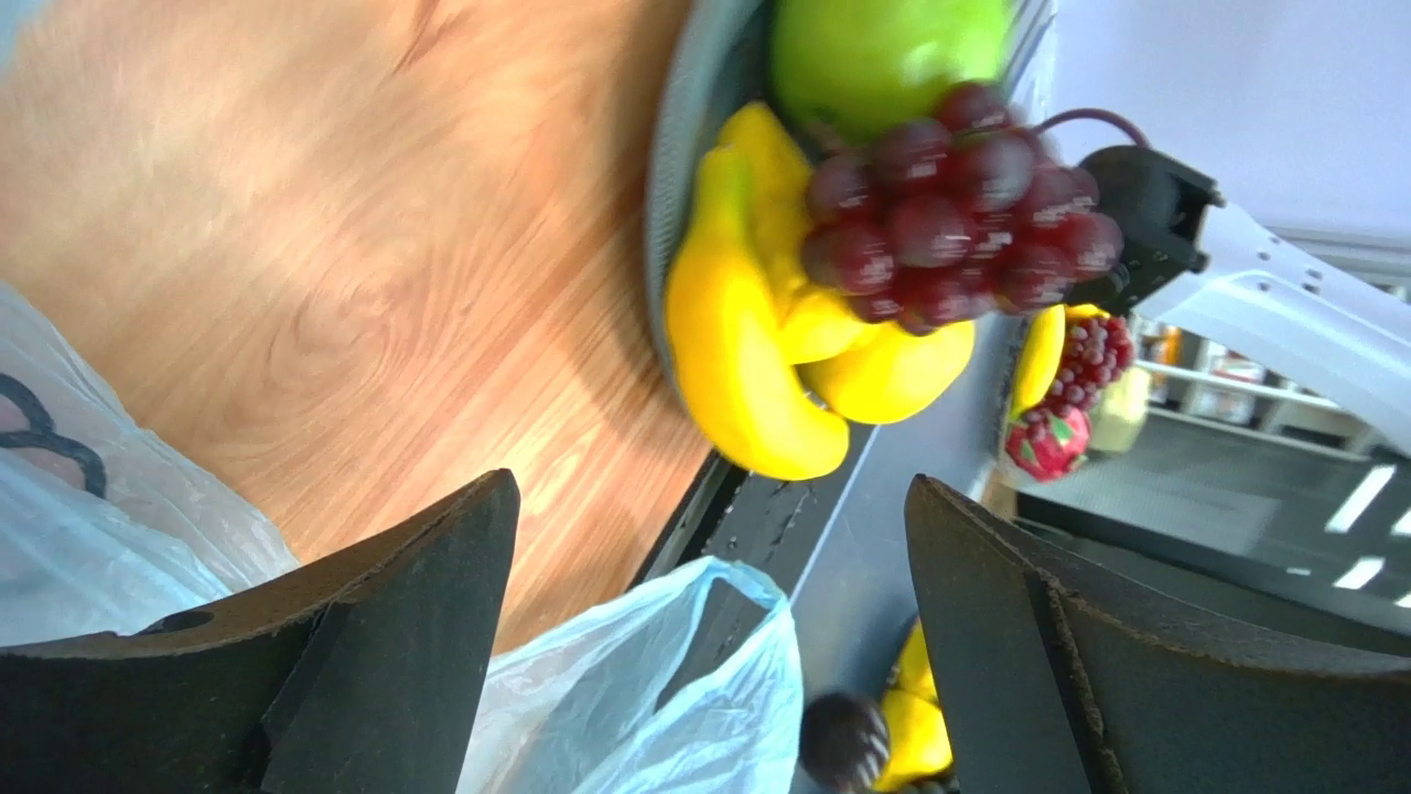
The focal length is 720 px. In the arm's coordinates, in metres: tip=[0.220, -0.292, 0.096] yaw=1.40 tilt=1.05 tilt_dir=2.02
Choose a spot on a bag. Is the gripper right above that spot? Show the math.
Bag: pixel (575, 731)
Spot straight below the gripper: (454, 408)
Gap right in the image ≈ 0.032 m
Gap up in the image ≈ -0.137 m
Image right, in the arm's axes = (cos(yaw), sin(yaw)) = (cos(1.40), sin(1.40)) = (0.170, 0.985)
Image up, in the arm's axes = (-sin(yaw), cos(yaw)) = (-0.985, 0.170)
Move = gap right × image right + gap up × image up = 0.032 × (0.170, 0.985) + (-0.137) × (-0.985, 0.170) = (0.140, 0.008) m
New position = tip + move = (0.220, -0.292) + (0.140, 0.008) = (0.360, -0.284) m
Length of the move = √(0.140² + 0.008²) = 0.140 m
Lined up (within 0.02 m)? 0.140 ≥ 0.02, so no
